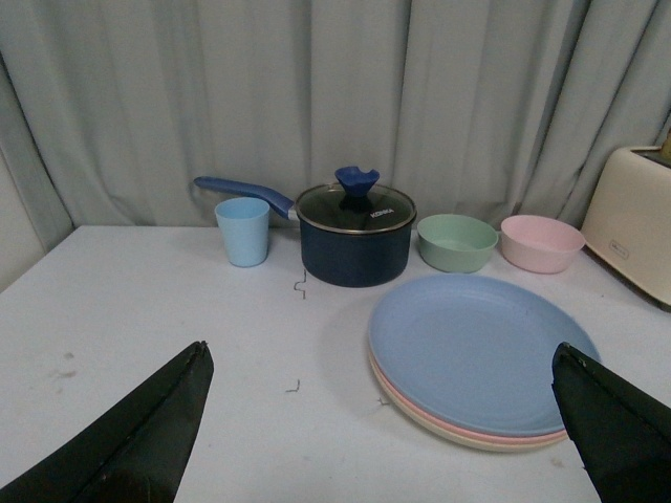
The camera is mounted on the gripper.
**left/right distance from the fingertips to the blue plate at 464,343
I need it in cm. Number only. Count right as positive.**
13.5

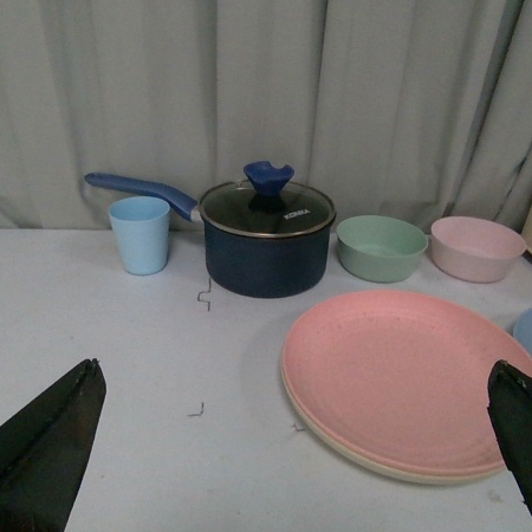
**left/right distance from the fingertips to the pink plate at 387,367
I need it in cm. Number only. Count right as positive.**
13.1

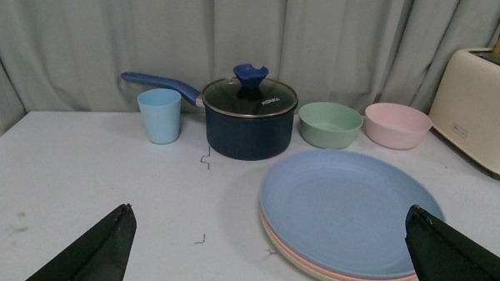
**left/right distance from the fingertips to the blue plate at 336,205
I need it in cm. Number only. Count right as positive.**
13.5

